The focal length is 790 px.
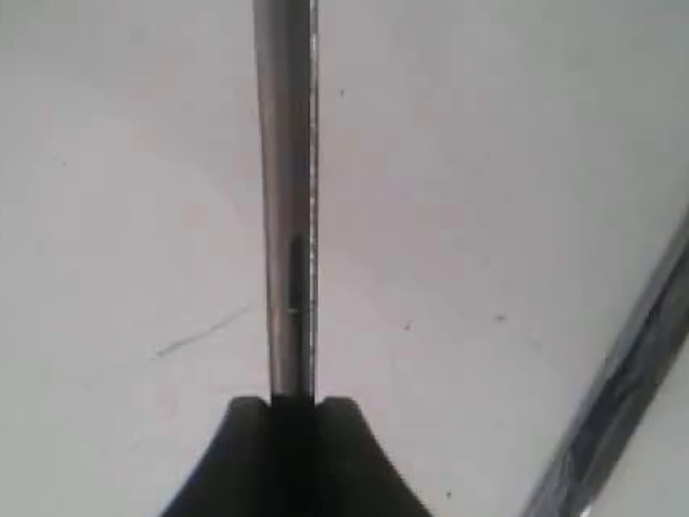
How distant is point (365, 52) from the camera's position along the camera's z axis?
0.171m

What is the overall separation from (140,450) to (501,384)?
3.37 inches

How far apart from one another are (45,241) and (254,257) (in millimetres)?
52

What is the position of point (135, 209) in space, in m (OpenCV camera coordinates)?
(-0.049, -0.011, 0.182)

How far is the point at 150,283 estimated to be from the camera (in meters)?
0.183

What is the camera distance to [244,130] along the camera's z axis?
17.6 centimetres

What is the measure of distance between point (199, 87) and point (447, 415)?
9.1 cm

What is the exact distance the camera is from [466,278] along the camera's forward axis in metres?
0.172

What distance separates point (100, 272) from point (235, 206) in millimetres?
37

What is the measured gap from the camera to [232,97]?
0.176 m

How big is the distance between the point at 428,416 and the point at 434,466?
1.1 cm

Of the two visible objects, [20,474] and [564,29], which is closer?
[564,29]

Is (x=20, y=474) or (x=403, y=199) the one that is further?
(x=20, y=474)

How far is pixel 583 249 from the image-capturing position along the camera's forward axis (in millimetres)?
168

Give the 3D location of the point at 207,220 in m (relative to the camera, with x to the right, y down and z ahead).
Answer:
(-0.031, -0.009, 0.179)

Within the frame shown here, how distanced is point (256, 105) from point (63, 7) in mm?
52

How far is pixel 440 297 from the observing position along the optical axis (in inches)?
6.82

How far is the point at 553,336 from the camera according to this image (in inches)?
6.73

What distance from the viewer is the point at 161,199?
18.1 centimetres

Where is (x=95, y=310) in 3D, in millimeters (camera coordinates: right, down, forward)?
(-60, 13, 186)
